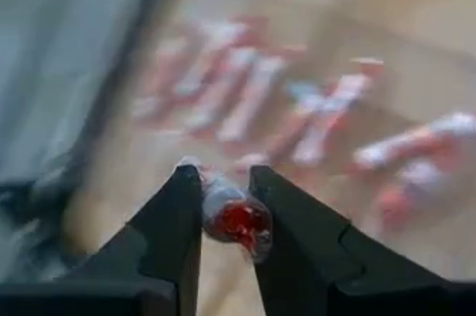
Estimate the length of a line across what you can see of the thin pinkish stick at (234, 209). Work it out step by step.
True size ≈ 1.2 cm
Edges: (218, 241), (245, 190)
Apparent size = √((245 − 218)² + (241 − 190)²) = 58 px
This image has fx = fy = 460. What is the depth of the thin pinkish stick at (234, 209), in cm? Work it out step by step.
Distance from the camera = focal length × true size / apparent size = 460 × 1.2 / 58 = 9.5 cm
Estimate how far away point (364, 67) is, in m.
0.289
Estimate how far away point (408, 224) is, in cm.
26.2
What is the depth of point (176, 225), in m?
0.074
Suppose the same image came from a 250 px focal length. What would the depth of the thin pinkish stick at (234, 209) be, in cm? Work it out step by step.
Distance from the camera = focal length × true size / apparent size = 250 × 1.2 / 58 = 5.2 cm
